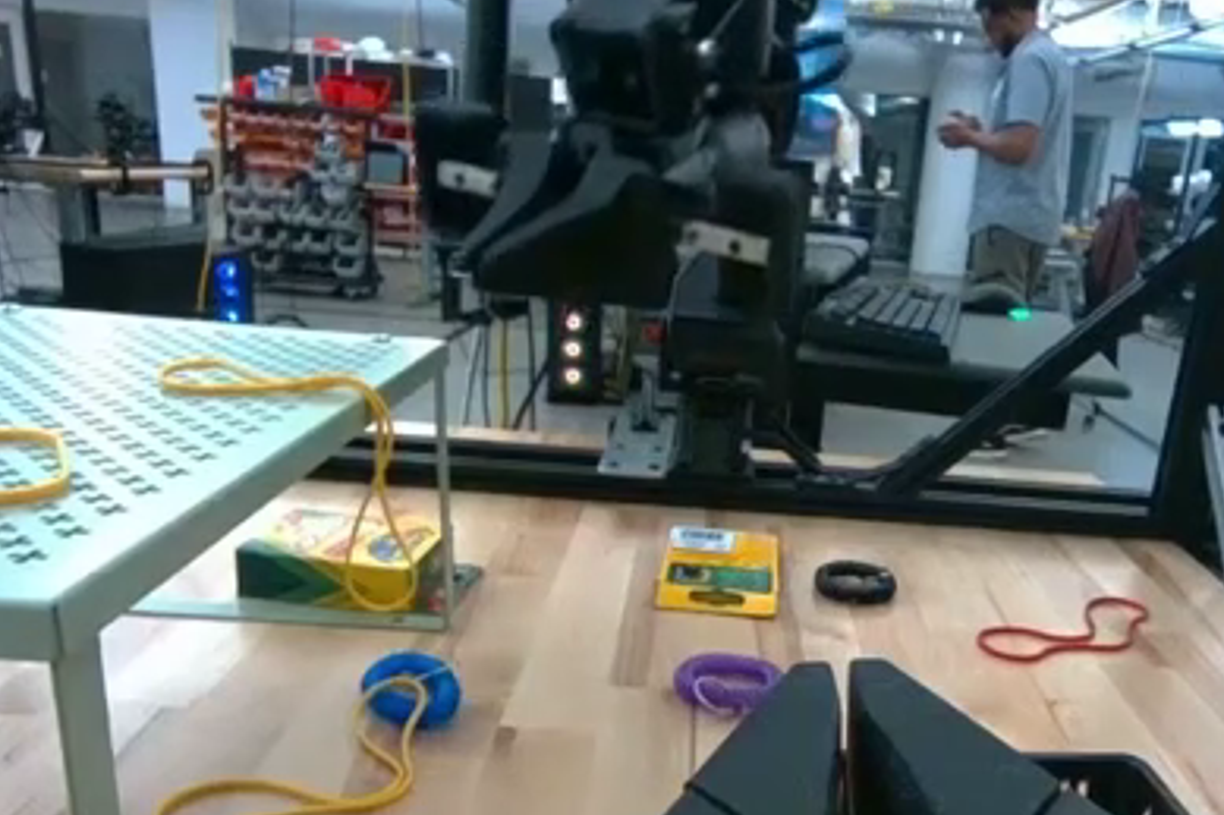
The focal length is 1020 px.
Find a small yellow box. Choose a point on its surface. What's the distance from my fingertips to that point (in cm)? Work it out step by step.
Where the fingertips would meet: pixel (846, 697), depth ≈ 11.0 cm
Small yellow box: pixel (718, 574), depth ≈ 64.0 cm
Ahead = object depth - fingertip depth = 64.0 - 11.0 = 53.0 cm
Right of the fingertips ≈ -3.1 cm
Down from the fingertips ≈ 1.5 cm
Total distance = √(ahead² + right² + down²) = √(53.0² + (-3.1)² + 1.5²) = 53.1 cm
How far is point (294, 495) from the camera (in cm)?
72.2
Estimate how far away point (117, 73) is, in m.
4.03
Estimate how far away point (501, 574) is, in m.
0.63
